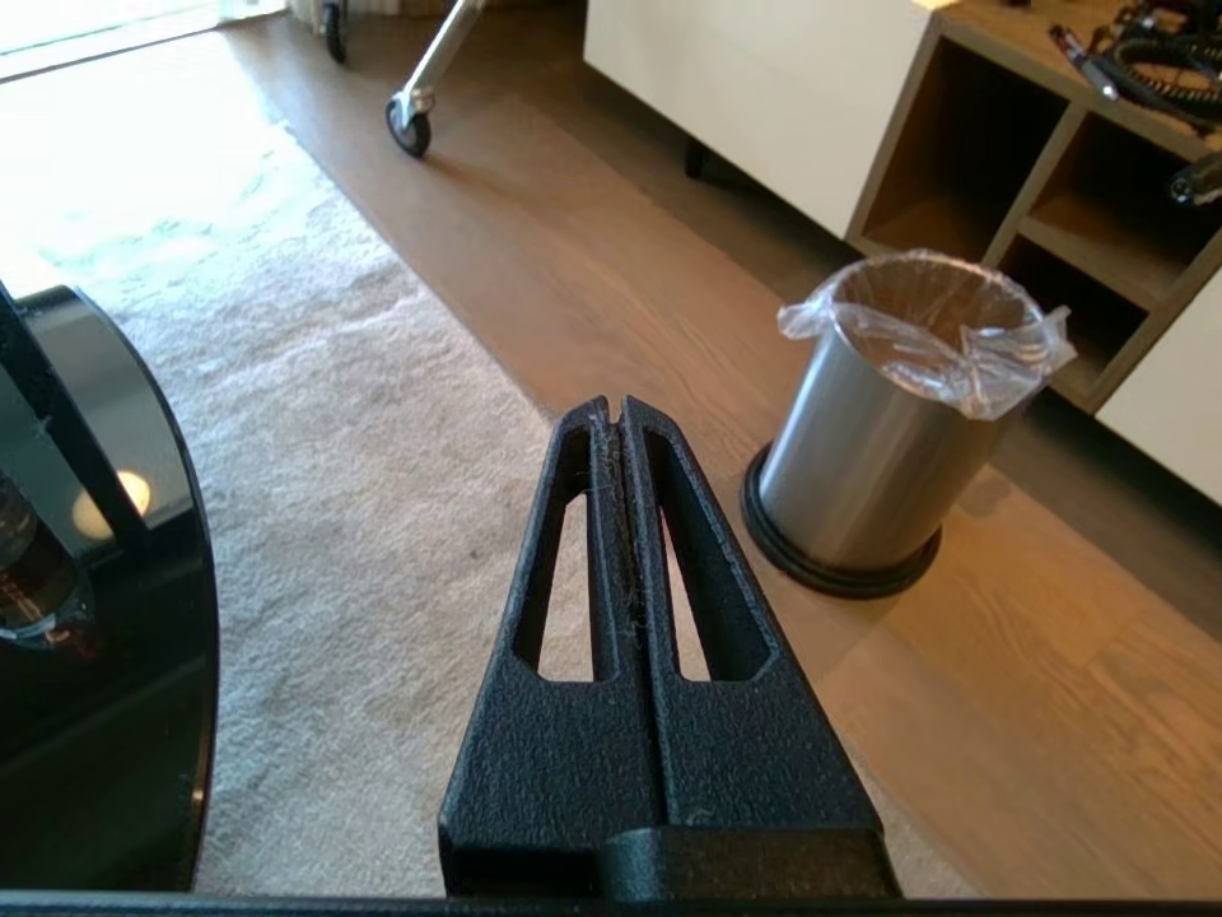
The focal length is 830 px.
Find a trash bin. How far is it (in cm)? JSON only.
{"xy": [867, 431], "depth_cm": 75.0}
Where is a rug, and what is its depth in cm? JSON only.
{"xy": [364, 428], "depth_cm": 103.1}
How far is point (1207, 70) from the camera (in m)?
0.78
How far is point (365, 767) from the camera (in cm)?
77.6
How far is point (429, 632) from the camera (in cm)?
86.3
